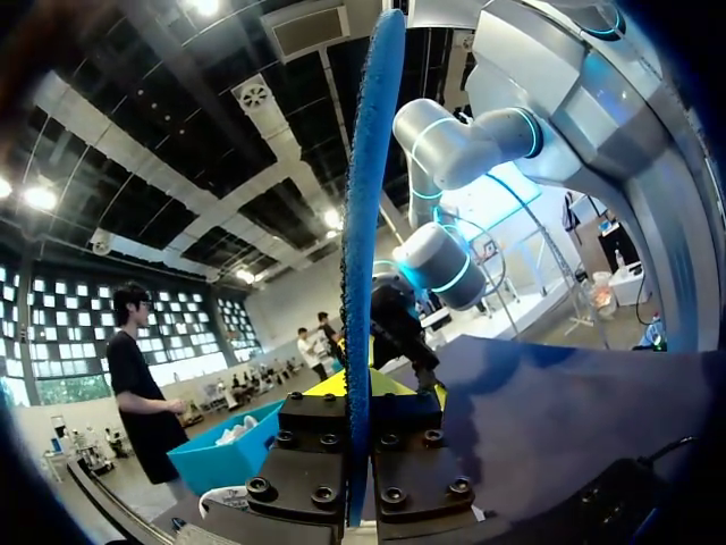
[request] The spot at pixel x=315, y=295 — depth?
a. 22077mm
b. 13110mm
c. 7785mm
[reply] c
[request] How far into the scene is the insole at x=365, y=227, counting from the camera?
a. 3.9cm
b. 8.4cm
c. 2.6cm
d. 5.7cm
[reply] d
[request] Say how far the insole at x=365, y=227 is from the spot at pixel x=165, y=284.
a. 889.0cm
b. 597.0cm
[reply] a
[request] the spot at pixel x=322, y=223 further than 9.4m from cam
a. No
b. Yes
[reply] a
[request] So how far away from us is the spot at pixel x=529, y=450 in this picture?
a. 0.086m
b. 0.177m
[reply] b
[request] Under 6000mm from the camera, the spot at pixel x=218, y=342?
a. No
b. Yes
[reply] a
